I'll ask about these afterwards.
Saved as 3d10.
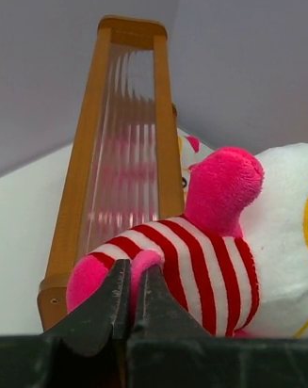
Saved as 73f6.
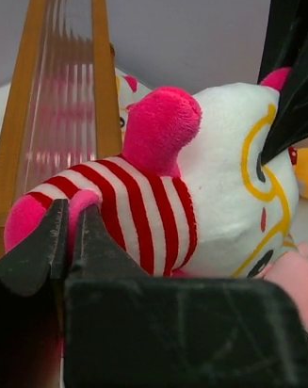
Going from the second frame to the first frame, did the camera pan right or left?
Left
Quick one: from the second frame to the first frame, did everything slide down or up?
Down
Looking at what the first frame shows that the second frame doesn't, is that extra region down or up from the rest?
Up
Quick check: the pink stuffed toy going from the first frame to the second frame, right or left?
Left
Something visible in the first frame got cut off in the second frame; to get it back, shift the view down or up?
Up
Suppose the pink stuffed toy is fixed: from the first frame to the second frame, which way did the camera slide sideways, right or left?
Right
